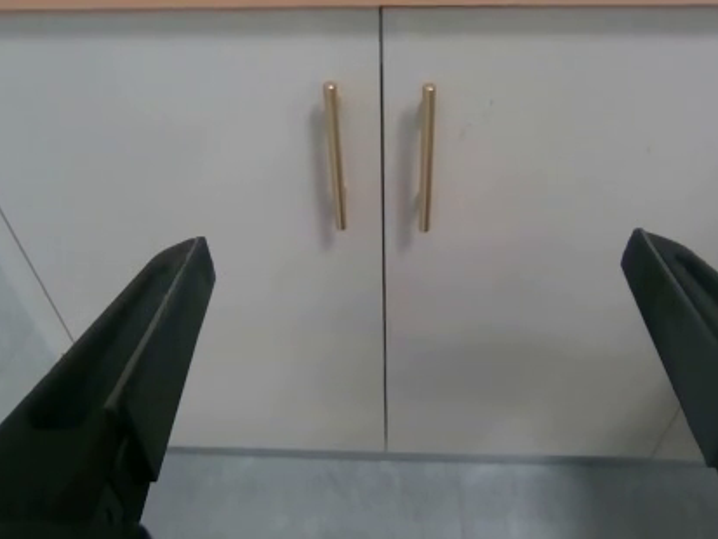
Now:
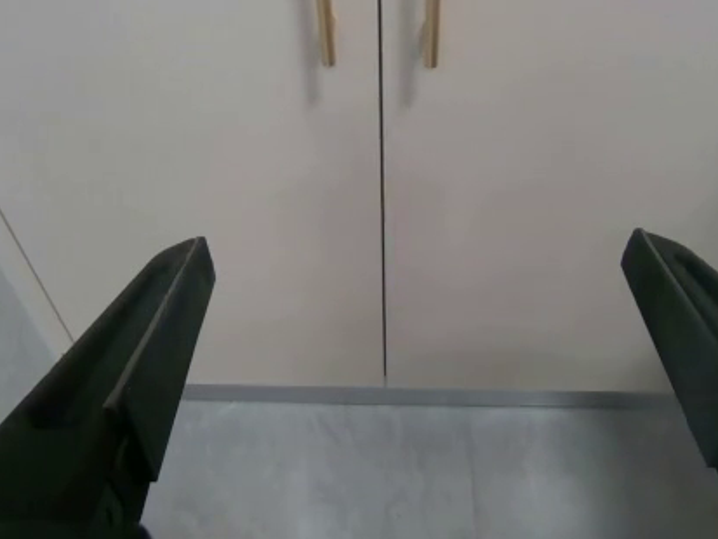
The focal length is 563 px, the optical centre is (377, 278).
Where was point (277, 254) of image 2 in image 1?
[294, 352]
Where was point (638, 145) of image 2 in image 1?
[599, 276]
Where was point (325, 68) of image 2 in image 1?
[338, 229]
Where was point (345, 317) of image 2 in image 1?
[351, 398]
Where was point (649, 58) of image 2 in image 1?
[604, 217]
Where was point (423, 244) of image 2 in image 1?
[418, 346]
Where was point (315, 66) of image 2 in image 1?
[329, 220]
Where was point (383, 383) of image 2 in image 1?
[384, 447]
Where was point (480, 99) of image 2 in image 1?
[466, 245]
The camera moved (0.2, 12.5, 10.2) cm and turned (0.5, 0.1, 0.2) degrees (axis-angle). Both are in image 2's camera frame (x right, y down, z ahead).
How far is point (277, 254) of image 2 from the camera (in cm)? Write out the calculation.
In image 1: (294, 352)
Lens distortion: small
Without the rotation = (294, 352) rotated by (-0.5, -0.1, -0.2) degrees = (293, 357)
Parallax in y = 357 − 254 = 103 px
Pixels from centre = 357 − 278 = 79 px
Depth = (focal length × move down − pixels from centre × move ahead) / parallax = (563 × 12.5 − 79 × 10.2) / 103 = (7037.5 − 805.8) / 103 = 6231.7 / 103 = 60.5 cm
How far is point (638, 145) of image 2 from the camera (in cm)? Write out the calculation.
In image 1: (599, 276)
Lens distortion: small
Without the rotation = (599, 276) rotated by (-0.5, -0.1, -0.2) degrees = (598, 280)
Parallax in y = 280 − 145 = 135 px
Pixels from centre = 280 − 278 = 2 px
Depth = (focal length × move down − pixels from centre × move ahead) / parallax = (563 × 12.5 − 2 × 10.2) / 135 = (7037.5 − 20.4) / 135 = 7017.1 / 135 = 52.0 cm
